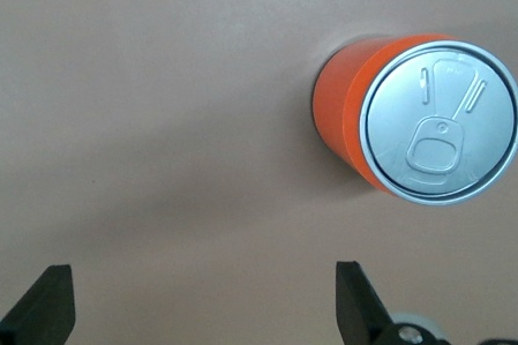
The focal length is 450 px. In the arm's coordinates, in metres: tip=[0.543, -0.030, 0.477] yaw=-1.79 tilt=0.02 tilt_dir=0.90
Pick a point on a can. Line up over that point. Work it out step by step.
Can: at (420, 111)
Spot straight below the gripper: (230, 112)
Error right in the picture ~ 0.193 m
Error up in the picture ~ 0.023 m
Picture right, in the arm's axes = (cos(yaw), sin(yaw)) = (cos(-1.79), sin(-1.79)) = (-0.217, -0.976)
Picture up, in the arm's axes = (-sin(yaw), cos(yaw)) = (0.976, -0.217)
Move = error right * picture right + error up * picture up = 0.193 * (-0.217, -0.976) + 0.023 * (0.976, -0.217) = (-0.019, -0.193) m
Goal = tip + move = (0.543, -0.030) + (-0.019, -0.193) = (0.524, -0.223) m
Distance to move = sqrt((-0.019)**2 + (-0.193)**2) = 0.194 m
Lined up before moving (within 0.02 m)? 0.194 >= 0.02, so no
